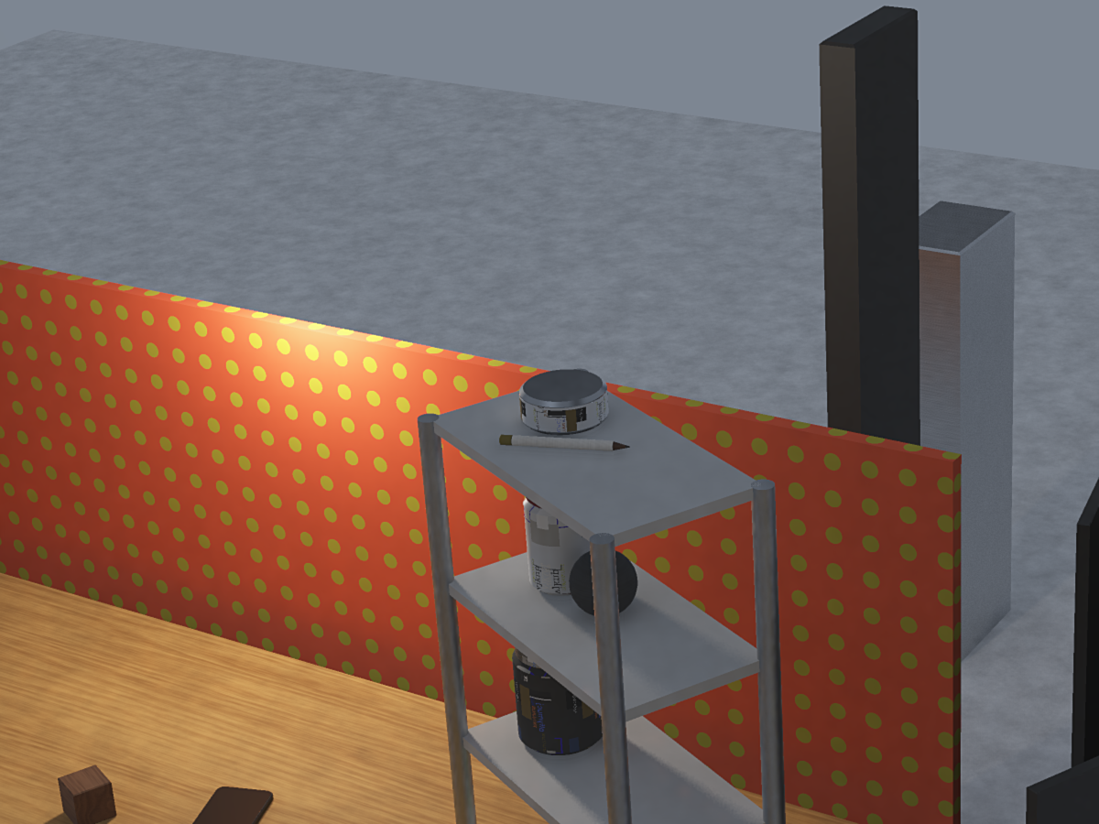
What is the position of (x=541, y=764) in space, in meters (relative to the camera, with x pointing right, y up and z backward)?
(-0.008, -0.356, -2.552)

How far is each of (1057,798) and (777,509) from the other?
0.61m

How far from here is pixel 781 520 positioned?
8.985ft

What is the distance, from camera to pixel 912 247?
3587 millimetres

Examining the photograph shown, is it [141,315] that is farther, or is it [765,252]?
[765,252]

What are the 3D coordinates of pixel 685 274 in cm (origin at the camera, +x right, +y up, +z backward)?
(33.9, 34.4, -630.1)

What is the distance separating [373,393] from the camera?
300.7 centimetres

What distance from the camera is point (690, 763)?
2.54 meters

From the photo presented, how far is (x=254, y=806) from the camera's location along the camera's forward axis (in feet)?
9.36

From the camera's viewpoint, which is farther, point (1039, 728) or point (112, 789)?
point (1039, 728)

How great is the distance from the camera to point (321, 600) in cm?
319.6

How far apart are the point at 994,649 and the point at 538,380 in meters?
2.28

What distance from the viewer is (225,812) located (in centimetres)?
284.4

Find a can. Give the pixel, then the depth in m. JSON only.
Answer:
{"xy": [563, 402], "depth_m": 2.397}

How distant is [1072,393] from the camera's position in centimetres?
550.7

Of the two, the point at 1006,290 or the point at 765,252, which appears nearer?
the point at 1006,290

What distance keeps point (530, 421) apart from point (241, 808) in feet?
2.29

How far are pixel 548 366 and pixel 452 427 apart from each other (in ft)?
11.11
